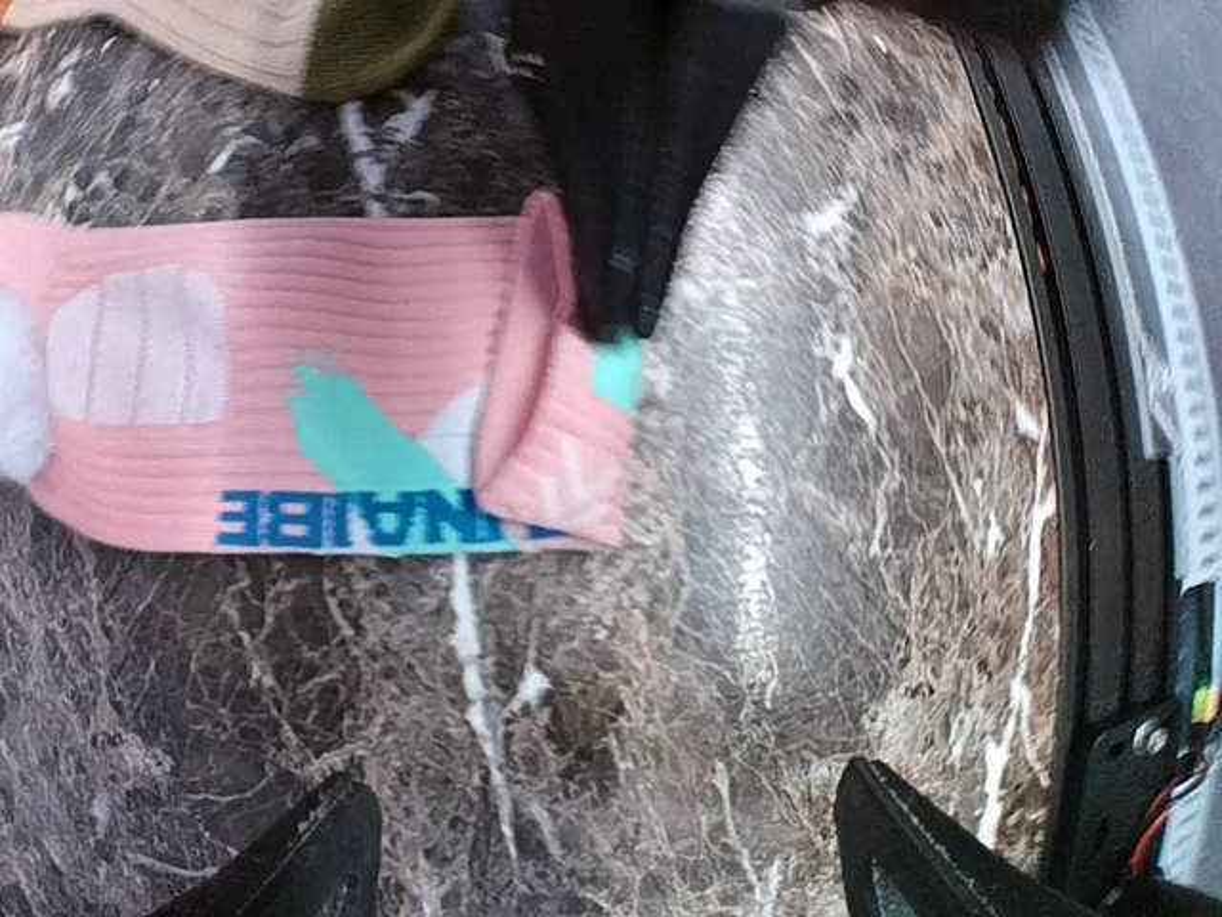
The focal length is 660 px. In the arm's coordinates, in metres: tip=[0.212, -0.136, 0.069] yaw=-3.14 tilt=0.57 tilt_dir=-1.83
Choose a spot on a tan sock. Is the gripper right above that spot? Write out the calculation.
Tan sock: pixel (312, 48)
Going straight down, the gripper lands at: (569, 718)
Gap right in the image ~ -0.076 m
Gap up in the image ~ 0.181 m
Image right, in the arm's axes = (cos(yaw), sin(yaw)) = (cos(-3.14), sin(-3.14)) = (-1.000, -0.002)
Image up, in the arm's axes = (-sin(yaw), cos(yaw)) = (0.002, -1.000)
Move = gap right * image right + gap up * image up = -0.076 * (-1.000, -0.002) + 0.181 * (0.002, -1.000) = (0.076, -0.181) m
New position = tip + move = (0.212, -0.136) + (0.076, -0.181) = (0.288, -0.317) m
Length of the move = sqrt(0.076**2 + (-0.181)**2) = 0.196 m
Lined up (within 0.02 m)? 0.196 >= 0.02, so no
